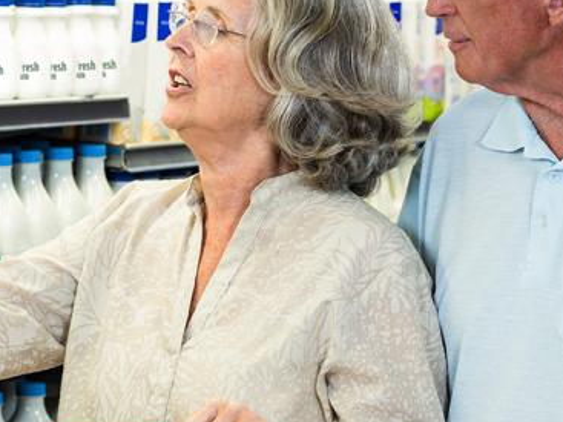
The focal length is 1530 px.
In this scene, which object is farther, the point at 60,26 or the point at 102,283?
the point at 60,26

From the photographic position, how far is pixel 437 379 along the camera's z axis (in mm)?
1933

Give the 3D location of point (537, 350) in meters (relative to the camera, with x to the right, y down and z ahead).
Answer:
(0.32, 0.17, 1.88)

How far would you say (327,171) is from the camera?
1.96 metres

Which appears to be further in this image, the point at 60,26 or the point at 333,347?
the point at 60,26

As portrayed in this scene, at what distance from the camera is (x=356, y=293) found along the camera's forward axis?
6.01ft

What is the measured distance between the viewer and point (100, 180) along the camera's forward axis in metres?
3.28

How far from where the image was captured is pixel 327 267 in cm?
185

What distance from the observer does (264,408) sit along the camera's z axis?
1790mm

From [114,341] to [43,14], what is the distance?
4.35 ft

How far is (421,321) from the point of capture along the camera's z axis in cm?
188

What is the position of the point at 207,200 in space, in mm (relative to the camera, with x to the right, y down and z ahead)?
(-96, -14, 2012)

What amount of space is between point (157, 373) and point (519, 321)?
451 mm

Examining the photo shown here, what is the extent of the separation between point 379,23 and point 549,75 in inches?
9.0

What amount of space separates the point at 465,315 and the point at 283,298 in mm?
250

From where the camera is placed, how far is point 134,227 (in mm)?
2019

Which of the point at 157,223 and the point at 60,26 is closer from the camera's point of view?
the point at 157,223

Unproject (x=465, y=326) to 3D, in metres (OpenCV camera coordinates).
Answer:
(0.23, 0.14, 1.93)

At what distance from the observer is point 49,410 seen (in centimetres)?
345

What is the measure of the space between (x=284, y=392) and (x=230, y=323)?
0.38 feet

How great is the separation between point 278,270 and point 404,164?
223 cm
